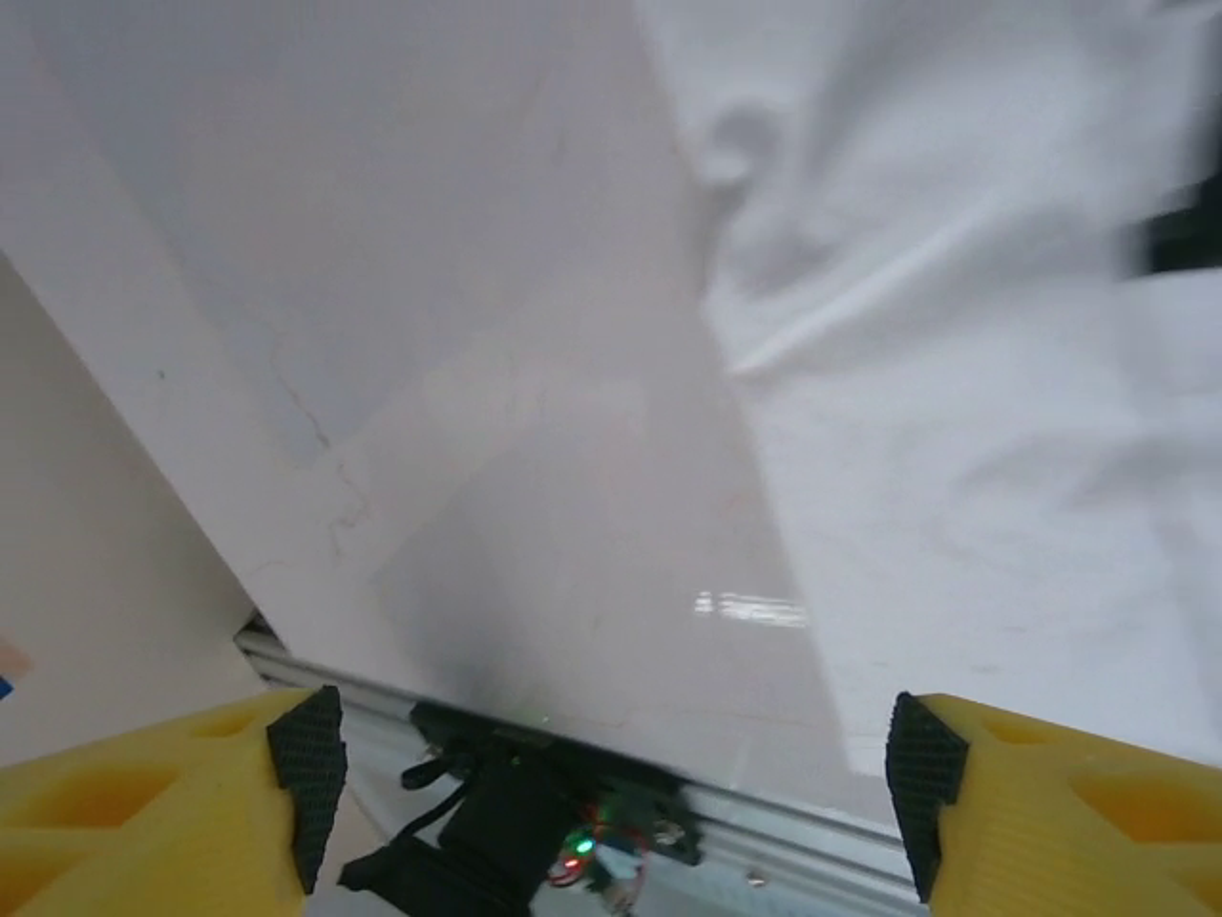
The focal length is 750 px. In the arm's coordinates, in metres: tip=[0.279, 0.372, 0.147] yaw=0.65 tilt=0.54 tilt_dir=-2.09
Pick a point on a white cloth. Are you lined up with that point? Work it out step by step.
White cloth: pixel (993, 287)
Where the gripper would land: (879, 304)
Error right in the image ≈ 0.024 m
Error up in the image ≈ 0.010 m
Image right, in the arm's axes = (cos(yaw), sin(yaw)) = (cos(0.65), sin(0.65)) = (0.796, 0.605)
Image up, in the arm's axes = (-sin(yaw), cos(yaw)) = (-0.605, 0.796)
Move = error right * image right + error up * image up = 0.024 * (0.796, 0.605) + 0.010 * (-0.605, 0.796) = (0.013, 0.022) m
Target = tip + move = (0.279, 0.372) + (0.013, 0.022) = (0.292, 0.394) m
Length of the move = sqrt(0.013^2 + 0.022^2) = 0.026 m
Lined up (within 0.02 m)? 0.026 >= 0.02, so no
